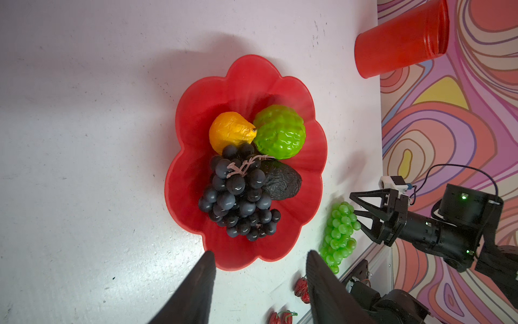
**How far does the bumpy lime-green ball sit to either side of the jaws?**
Close to 28 mm to the right.

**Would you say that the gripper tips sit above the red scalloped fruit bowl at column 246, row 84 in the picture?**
No.

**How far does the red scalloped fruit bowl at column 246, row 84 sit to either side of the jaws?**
Close to 15 mm to the left.

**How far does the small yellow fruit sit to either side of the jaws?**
Close to 30 mm to the left.

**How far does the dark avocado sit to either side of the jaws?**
Close to 31 mm to the right.

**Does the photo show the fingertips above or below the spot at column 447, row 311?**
The fingertips appear above the spot at column 447, row 311 in the photo.

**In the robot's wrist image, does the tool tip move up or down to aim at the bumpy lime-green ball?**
Nudge it up.

